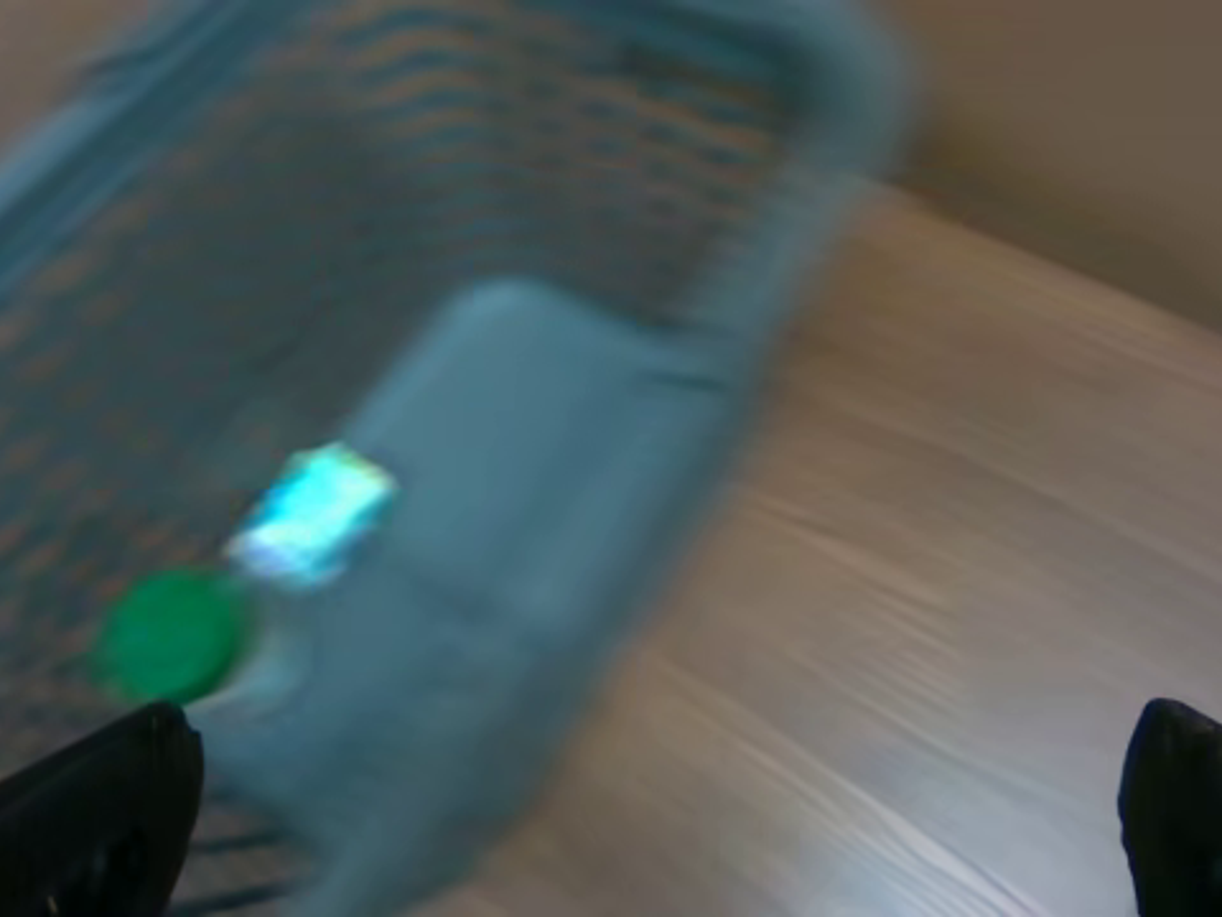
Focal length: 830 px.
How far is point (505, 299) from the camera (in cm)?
56.8
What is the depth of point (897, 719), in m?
0.46
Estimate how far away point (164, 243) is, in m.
0.36
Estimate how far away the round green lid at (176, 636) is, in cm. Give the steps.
True size ≈ 6.9 cm
Opposite edges: (100, 636), (248, 636)
Apparent size = 248 - 100 = 148 px
Depth = focal length * true size / apparent size = 830 * 6.9 / 148 = 38.7 cm
